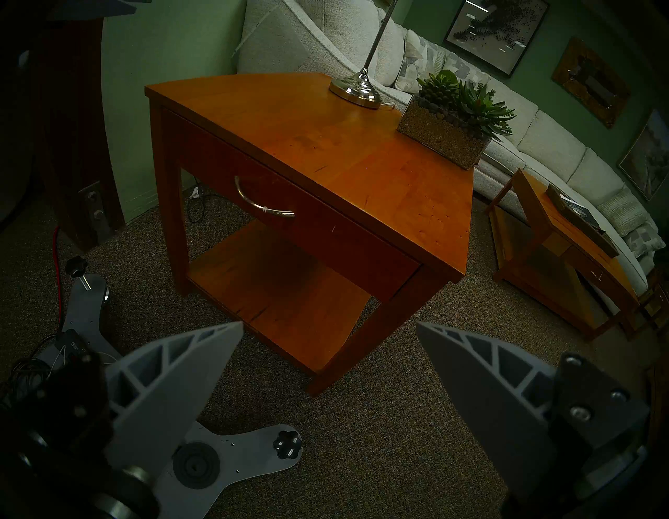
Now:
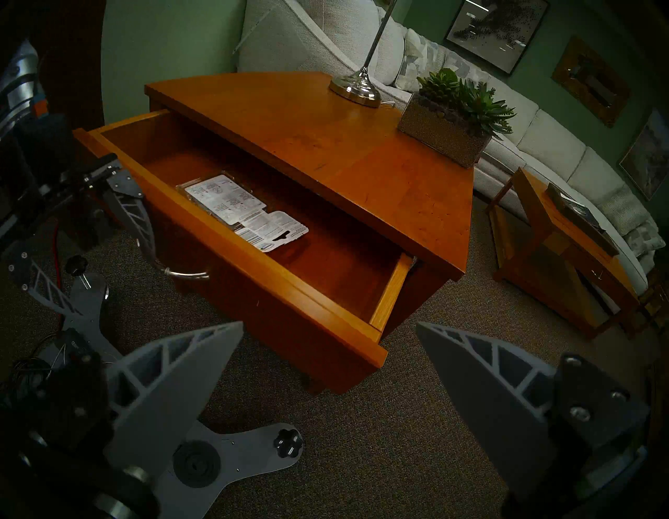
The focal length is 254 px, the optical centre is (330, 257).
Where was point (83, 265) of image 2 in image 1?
[83, 266]
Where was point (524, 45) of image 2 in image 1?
[524, 46]
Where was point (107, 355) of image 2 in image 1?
[106, 356]
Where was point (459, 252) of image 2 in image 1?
[458, 254]
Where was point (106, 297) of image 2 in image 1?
[106, 298]
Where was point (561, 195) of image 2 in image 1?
[561, 196]
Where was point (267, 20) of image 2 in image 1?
[267, 22]
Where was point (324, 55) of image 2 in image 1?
[324, 57]
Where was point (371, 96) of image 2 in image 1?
[371, 98]
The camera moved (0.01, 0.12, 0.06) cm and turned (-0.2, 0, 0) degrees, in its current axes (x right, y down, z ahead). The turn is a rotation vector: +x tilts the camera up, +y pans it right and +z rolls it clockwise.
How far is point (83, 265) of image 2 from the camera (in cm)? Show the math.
Same point in image 1: (83, 266)
Lens distortion: too large to triangulate
Depth ≈ 54.5 cm
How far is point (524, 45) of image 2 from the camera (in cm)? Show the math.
Same point in image 1: (524, 46)
Lens distortion: too large to triangulate
Depth ≈ 187.1 cm
